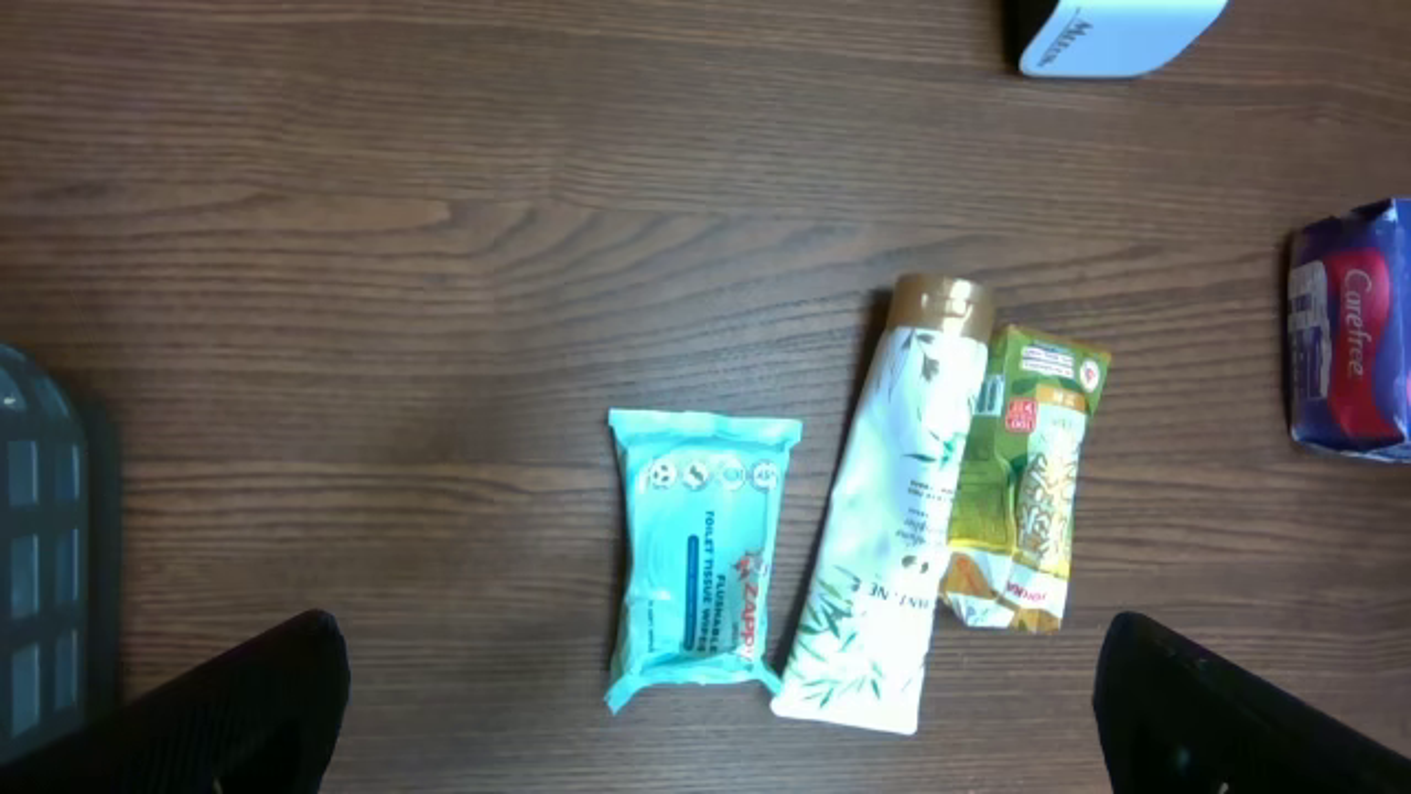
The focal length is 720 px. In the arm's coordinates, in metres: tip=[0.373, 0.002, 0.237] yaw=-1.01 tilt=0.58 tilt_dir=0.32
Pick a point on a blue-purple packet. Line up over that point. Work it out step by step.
Blue-purple packet: at (1350, 267)
Spot straight below the gripper: (628, 527)
Gap right in the picture ≈ 0.359 m
Gap up in the picture ≈ 0.129 m
Picture right, in the arm's axes = (cos(yaw), sin(yaw)) = (cos(-1.01), sin(-1.01)) = (0.532, -0.847)
Picture up, in the arm's axes = (-sin(yaw), cos(yaw)) = (0.847, 0.532)
Move = gap right × picture right + gap up × picture up = 0.359 × (0.532, -0.847) + 0.129 × (0.847, 0.532) = (0.300, -0.235) m
Goal = tip + move = (0.373, 0.002) + (0.300, -0.235) = (0.673, -0.233) m
Distance to move = √(0.300² + (-0.235)²) = 0.381 m
Lined up to begin with (within 0.02 m)? 0.381 ≥ 0.02, so no
